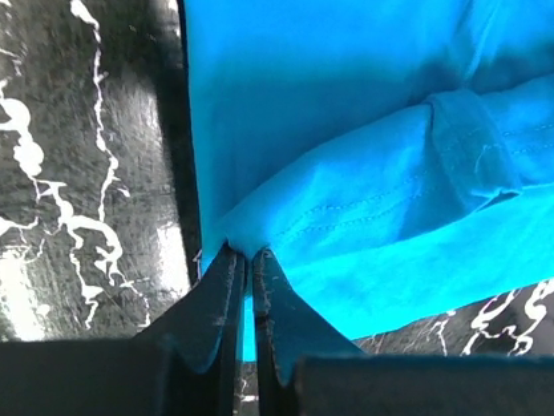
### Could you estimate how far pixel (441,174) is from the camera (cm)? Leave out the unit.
18.2

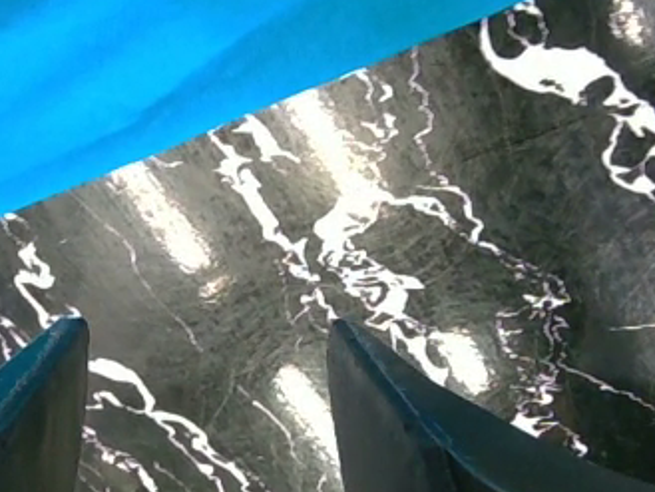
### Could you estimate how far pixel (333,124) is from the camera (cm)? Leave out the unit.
23.8

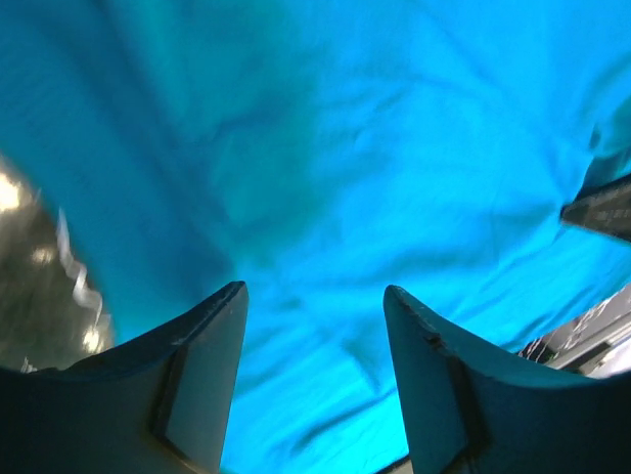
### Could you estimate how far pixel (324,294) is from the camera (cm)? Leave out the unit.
18.5

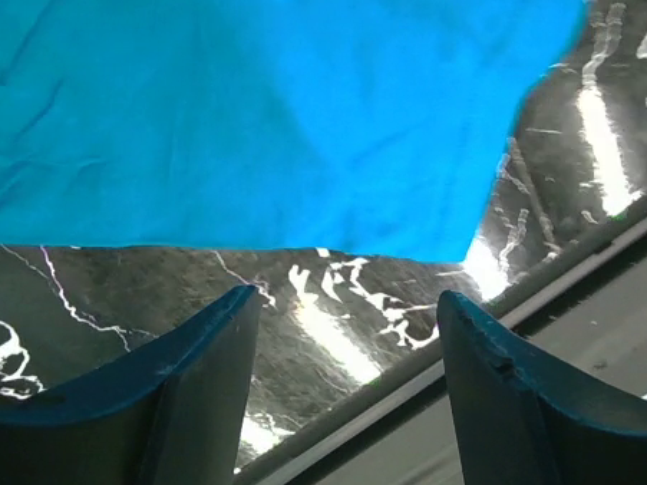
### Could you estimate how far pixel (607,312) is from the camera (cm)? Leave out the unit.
29.9

